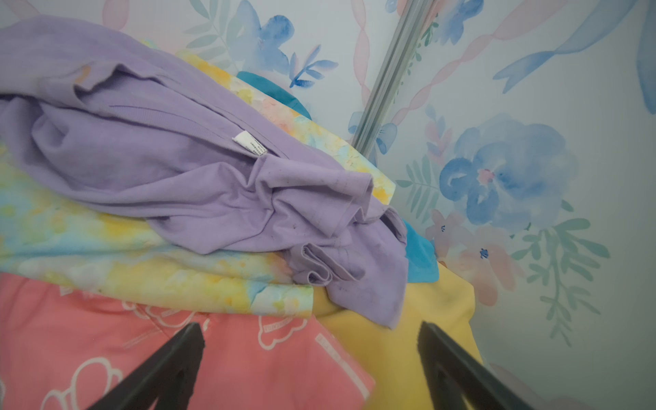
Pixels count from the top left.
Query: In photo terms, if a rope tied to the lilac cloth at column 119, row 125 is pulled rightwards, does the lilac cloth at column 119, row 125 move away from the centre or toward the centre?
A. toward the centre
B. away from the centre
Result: A. toward the centre
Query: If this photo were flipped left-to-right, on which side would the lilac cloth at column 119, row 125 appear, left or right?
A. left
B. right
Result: B. right
